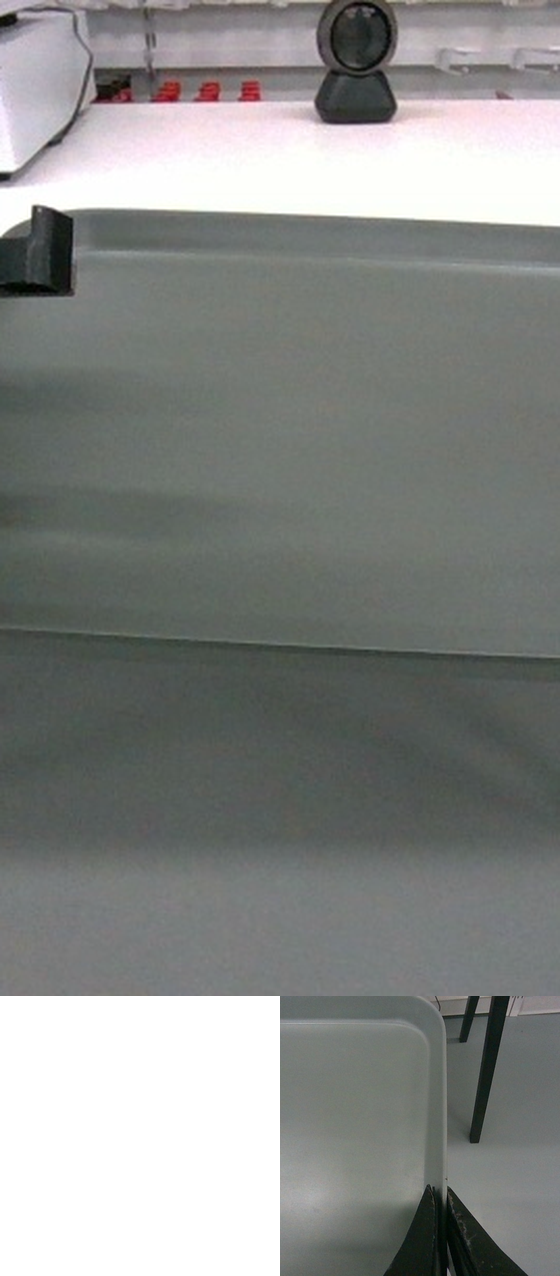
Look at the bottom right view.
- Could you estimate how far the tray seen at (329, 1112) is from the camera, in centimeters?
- Looks like 12.2 centimeters.
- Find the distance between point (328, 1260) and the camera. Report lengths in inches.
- About 3.7 inches from the camera.
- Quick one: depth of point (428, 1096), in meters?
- Estimated at 0.135 meters.
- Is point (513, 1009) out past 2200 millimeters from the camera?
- Nope.
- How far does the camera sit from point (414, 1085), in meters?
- Depth: 0.132 meters.
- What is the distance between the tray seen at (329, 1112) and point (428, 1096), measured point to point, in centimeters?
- roughly 5.5 centimeters
